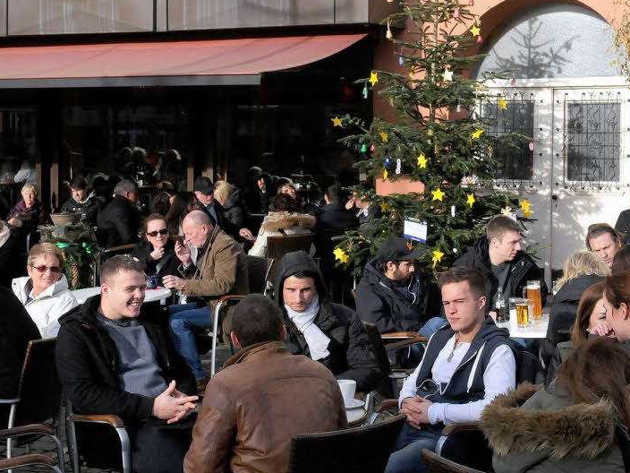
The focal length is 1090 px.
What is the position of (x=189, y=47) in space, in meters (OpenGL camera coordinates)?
(-1.50, 2.25, -12.93)

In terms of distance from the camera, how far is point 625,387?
11.7 ft

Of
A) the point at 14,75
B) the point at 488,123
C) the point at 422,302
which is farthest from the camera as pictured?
the point at 14,75

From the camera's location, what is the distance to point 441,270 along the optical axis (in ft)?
32.1

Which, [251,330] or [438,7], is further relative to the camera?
[438,7]

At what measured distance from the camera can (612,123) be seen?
12108 millimetres

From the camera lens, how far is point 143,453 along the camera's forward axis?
15.7ft

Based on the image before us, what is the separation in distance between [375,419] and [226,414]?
173cm

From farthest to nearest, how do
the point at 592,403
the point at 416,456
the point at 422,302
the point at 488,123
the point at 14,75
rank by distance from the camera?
the point at 14,75 > the point at 488,123 > the point at 422,302 > the point at 416,456 > the point at 592,403

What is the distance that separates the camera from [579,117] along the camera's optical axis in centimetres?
1224

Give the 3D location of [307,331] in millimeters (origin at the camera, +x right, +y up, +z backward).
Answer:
(-39, -489, -5596)

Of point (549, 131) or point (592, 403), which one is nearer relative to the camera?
point (592, 403)

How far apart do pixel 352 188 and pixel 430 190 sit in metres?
0.80

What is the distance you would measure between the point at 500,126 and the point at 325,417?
9.00 m

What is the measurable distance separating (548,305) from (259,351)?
4.05 meters

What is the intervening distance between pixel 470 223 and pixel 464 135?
81 cm

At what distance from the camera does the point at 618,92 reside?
39.5 ft

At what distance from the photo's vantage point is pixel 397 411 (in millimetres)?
5132

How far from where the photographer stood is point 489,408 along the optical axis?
141 inches

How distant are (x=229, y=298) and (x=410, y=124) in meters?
3.41

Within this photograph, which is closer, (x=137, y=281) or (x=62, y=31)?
(x=137, y=281)

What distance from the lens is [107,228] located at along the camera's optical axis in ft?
37.5

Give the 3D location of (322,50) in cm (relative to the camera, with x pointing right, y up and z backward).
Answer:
(8, 203, -1188)
